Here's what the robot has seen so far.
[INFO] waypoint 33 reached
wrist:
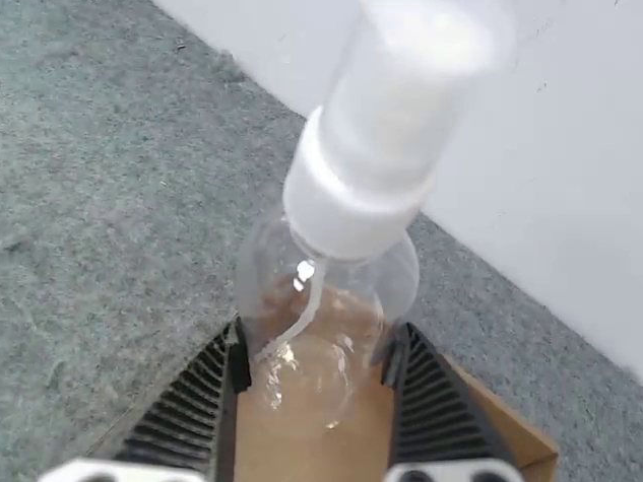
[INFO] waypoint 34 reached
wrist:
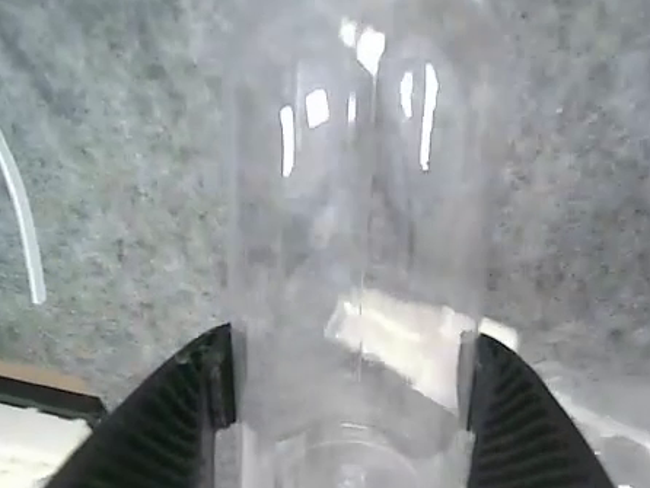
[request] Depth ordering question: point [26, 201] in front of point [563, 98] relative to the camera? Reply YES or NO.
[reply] NO.
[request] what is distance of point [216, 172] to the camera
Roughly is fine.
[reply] Depth: 155mm.
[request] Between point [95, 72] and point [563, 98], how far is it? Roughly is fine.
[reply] Around 99mm, point to point.
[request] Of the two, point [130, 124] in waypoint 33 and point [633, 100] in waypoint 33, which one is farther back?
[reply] Farther: point [130, 124] in waypoint 33
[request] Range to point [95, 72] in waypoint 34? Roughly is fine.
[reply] It's 145mm away.
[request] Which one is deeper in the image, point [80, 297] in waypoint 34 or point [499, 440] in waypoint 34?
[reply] Point [80, 297] in waypoint 34 is more distant.
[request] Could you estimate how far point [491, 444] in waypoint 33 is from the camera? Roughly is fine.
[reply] Looks like 82mm.
